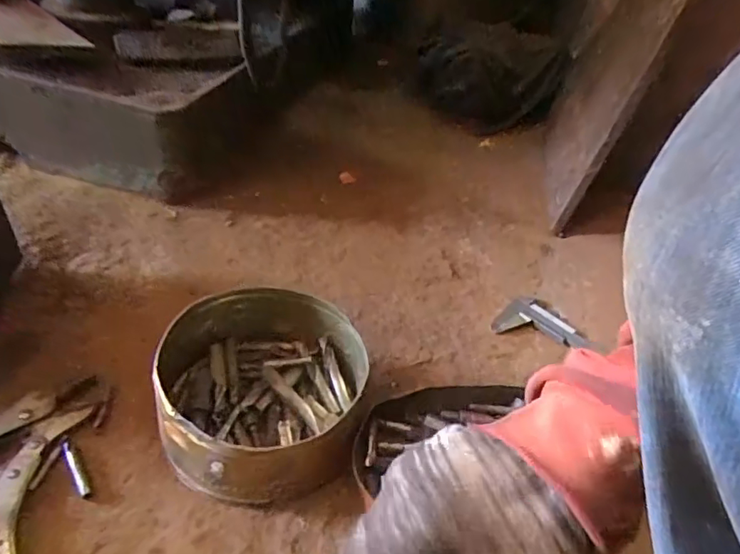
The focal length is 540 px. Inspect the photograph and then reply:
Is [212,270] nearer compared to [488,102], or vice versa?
[212,270]

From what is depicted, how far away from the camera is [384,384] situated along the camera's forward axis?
0.602m

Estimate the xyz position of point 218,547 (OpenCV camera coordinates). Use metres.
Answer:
(-0.122, 0.218, 0.431)

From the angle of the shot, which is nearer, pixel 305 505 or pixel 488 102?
pixel 305 505

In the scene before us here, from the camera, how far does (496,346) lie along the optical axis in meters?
0.674

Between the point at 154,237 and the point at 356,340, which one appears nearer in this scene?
the point at 356,340

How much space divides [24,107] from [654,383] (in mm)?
849

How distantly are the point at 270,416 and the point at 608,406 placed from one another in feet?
1.071

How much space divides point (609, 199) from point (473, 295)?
30.7 centimetres

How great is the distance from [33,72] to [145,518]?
1.952 feet

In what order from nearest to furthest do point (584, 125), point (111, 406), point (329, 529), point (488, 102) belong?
point (329, 529)
point (111, 406)
point (584, 125)
point (488, 102)

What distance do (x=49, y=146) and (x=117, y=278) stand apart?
302 millimetres

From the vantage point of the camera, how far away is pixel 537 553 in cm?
24.4

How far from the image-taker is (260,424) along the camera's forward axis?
50.5 cm

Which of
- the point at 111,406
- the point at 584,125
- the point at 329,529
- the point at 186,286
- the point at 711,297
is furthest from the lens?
the point at 584,125

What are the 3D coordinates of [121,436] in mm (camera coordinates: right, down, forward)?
(-226, 145, 488)

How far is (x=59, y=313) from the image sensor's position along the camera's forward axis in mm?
579

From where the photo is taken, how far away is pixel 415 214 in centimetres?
93.2

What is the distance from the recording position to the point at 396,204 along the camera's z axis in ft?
3.017

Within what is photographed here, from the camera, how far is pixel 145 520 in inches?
17.24

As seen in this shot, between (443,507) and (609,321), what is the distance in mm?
537

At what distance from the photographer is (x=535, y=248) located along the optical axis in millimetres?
849

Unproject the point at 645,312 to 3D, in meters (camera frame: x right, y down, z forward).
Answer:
(0.088, 0.011, 0.171)
